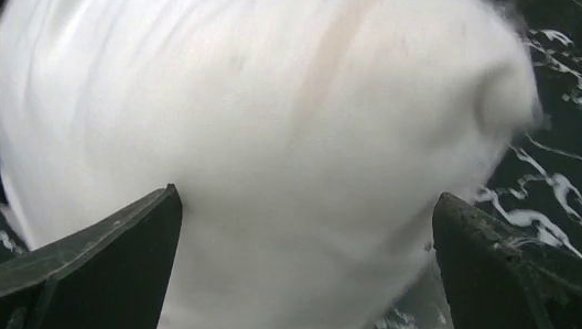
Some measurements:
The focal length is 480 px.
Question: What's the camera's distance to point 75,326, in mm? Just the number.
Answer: 88

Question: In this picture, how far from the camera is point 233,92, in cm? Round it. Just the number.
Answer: 14

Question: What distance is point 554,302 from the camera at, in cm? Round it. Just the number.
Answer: 7

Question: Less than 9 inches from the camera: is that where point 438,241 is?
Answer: Yes.

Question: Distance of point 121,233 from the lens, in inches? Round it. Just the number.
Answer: 4

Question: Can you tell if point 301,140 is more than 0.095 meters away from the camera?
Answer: Yes.

